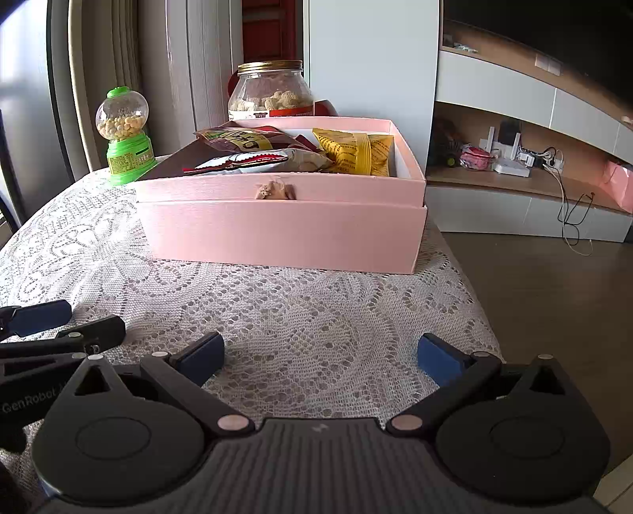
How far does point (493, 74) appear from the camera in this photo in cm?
76.8

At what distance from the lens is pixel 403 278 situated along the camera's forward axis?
0.187 m

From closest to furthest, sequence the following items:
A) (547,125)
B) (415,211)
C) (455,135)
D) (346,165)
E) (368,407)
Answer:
(368,407) → (415,211) → (346,165) → (547,125) → (455,135)

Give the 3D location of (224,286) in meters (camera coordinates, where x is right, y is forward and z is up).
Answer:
(-0.061, 0.185, -0.013)

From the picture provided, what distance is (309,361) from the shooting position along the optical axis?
0.142 meters

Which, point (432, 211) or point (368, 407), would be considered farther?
point (432, 211)

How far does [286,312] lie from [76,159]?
0.803m

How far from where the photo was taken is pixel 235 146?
0.214m

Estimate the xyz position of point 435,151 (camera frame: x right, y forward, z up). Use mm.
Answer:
(500, 1133, 490)

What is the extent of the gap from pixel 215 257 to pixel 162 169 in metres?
0.086

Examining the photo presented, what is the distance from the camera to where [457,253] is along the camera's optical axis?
1117 millimetres

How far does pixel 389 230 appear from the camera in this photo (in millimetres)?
172

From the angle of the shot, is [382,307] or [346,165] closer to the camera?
[382,307]

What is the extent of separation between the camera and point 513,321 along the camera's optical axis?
84.4 centimetres

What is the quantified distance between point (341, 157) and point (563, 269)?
1.393 m

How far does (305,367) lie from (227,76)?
34.86 inches

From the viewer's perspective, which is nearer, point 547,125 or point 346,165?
point 346,165

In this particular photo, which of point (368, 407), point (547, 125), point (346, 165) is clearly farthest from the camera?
point (547, 125)

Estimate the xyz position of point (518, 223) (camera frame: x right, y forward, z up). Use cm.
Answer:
(94.6, 116.5, 20.0)

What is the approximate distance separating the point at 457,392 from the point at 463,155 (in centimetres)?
132.3

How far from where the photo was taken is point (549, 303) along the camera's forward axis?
2.932ft

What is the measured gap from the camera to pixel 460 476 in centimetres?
3.7

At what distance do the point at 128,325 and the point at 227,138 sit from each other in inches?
6.64
